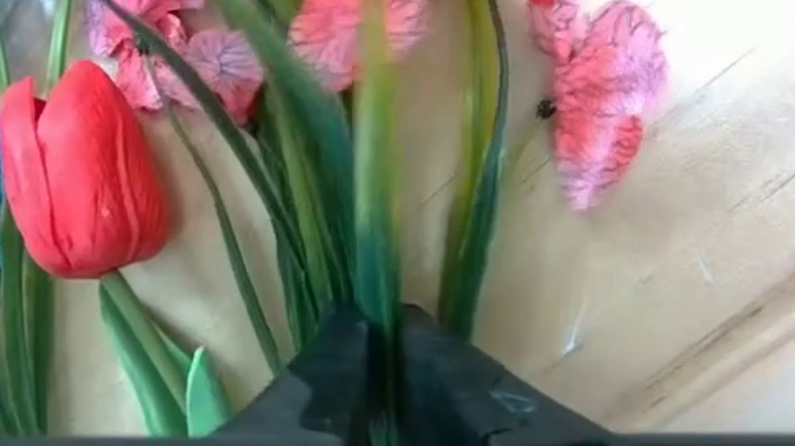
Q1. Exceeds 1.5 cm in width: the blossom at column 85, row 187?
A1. yes

